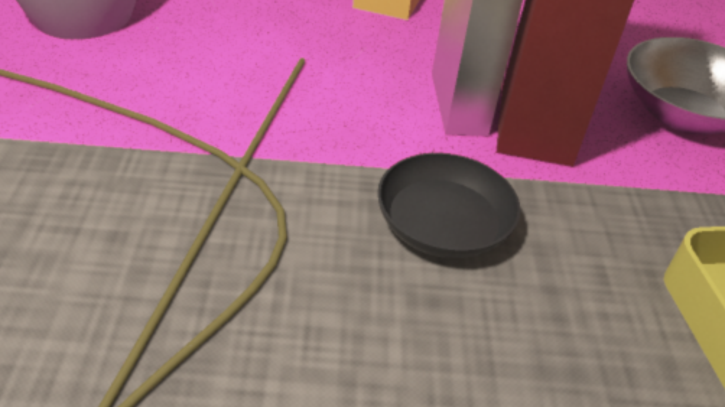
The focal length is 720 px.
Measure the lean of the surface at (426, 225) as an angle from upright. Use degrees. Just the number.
90

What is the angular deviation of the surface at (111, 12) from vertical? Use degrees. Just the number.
19

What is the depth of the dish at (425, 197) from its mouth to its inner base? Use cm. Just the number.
1.2

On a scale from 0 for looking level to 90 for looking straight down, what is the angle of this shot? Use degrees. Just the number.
43

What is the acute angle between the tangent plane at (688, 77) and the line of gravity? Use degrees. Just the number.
47

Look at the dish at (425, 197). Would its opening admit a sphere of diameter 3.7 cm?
Yep

